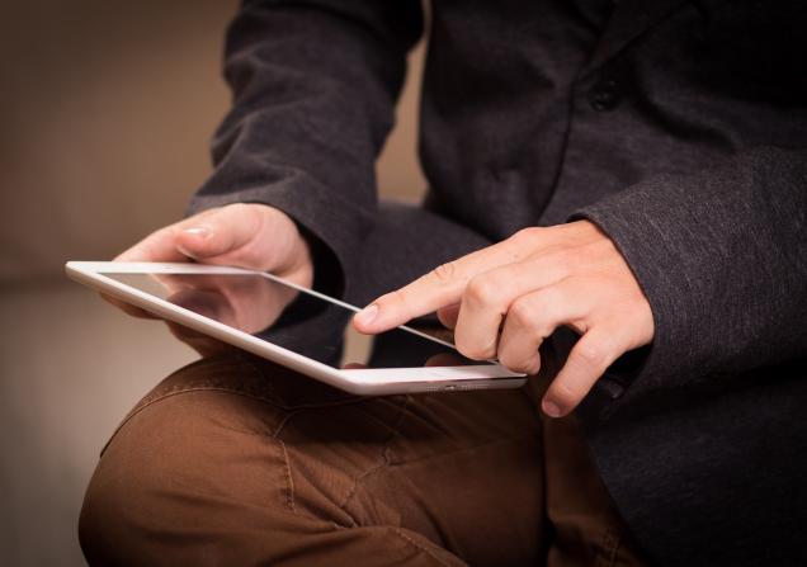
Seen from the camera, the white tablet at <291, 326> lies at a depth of 54.9 cm.
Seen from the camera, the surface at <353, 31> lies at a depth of 79.3 cm.
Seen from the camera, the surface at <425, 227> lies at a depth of 73.5 cm.
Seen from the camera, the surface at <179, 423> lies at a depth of 52.4 cm.
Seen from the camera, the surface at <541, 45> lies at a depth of 65.1 cm.
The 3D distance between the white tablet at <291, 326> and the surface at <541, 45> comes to 25.5 cm.
